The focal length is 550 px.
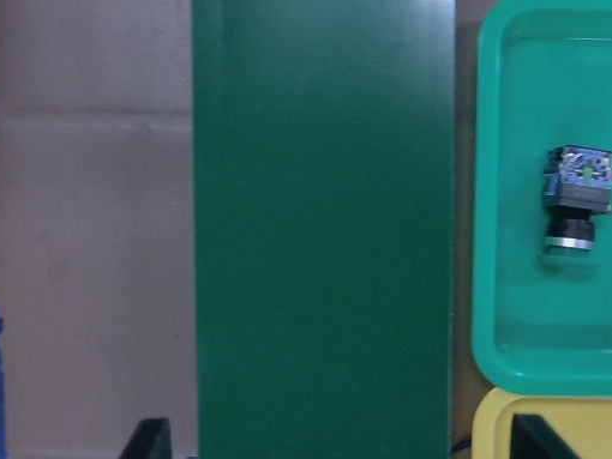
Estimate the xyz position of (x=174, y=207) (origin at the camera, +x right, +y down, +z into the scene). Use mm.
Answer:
(-93, -15, 392)

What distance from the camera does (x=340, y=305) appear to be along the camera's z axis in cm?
32.3

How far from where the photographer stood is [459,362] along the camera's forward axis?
15.67 inches

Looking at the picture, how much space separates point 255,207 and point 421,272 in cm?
10.3

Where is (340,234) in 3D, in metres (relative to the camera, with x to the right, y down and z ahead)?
(0.020, 0.003, 0.320)

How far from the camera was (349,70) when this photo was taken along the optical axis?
0.31 meters

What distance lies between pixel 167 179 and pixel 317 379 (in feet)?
0.57

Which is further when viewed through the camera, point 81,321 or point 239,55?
point 81,321

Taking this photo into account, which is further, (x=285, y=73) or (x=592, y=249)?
(x=592, y=249)

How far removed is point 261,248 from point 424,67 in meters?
0.14

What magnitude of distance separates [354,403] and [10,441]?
26.2 cm

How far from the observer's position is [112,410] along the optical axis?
401 mm

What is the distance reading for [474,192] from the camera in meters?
0.38

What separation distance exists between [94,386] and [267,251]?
0.603 feet

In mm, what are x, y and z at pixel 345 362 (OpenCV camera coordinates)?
(23, 78, 325)

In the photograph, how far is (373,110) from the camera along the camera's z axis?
31.5 cm

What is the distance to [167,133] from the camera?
38.9cm

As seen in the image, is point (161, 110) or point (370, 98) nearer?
point (370, 98)

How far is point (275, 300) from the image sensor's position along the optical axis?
322mm

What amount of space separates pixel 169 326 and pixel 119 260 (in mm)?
59

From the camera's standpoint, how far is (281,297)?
1.057ft
